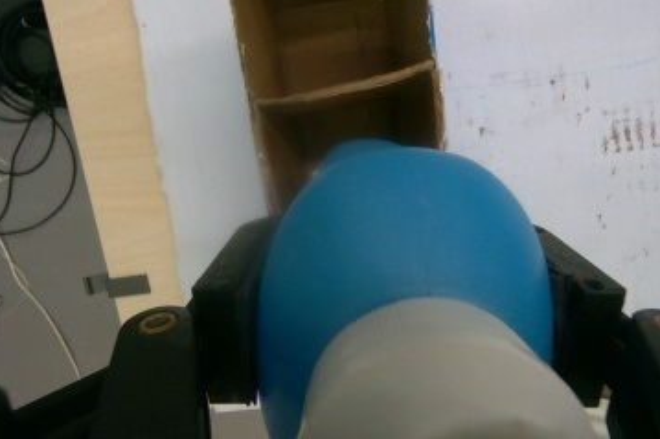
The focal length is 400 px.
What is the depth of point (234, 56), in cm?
37.1
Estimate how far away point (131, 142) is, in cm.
39.4
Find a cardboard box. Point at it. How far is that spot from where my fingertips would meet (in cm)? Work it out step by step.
Where the fingertips would meet: at (383, 245), depth ≈ 11.4 cm
Cardboard box: at (337, 54), depth ≈ 36.0 cm
Forward = object depth - fingertip depth = 36.0 - 11.4 = 24.6 cm
Right of the fingertips ≈ -2.0 cm
Down from the fingertips ≈ -15.7 cm
Straight-line distance = √(forward² + right² + down²) = √(24.6² + (-2.0)² + (-15.7)²) = 29.3 cm
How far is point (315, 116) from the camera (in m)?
0.371
